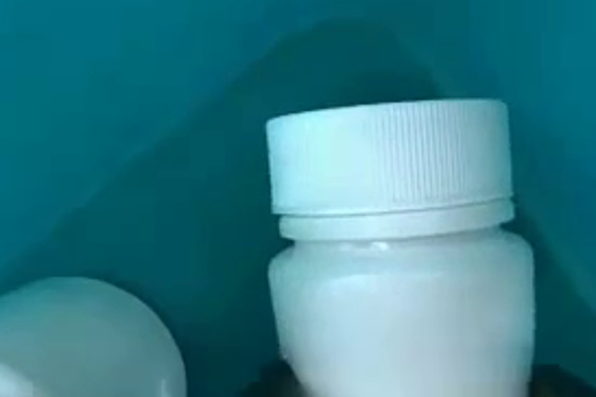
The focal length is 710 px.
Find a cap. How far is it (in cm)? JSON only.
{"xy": [391, 169], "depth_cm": 9.0}
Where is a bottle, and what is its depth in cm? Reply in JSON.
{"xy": [400, 278], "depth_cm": 9.1}
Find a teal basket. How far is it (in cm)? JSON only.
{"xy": [38, 147], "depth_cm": 12.4}
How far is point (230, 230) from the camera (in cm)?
12.7
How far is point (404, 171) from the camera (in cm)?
9.0
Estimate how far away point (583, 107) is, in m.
0.127
